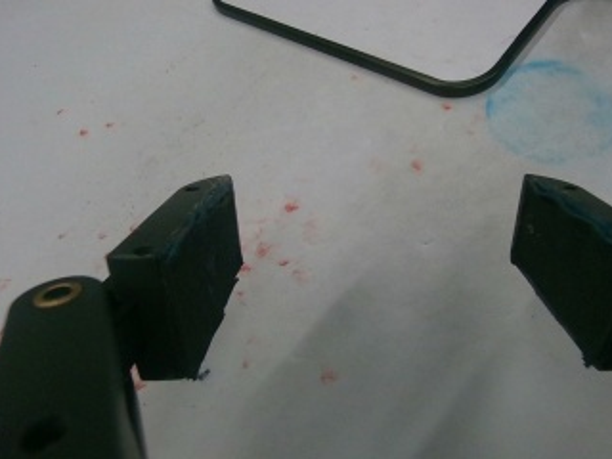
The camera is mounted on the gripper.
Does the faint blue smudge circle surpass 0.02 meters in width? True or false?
true
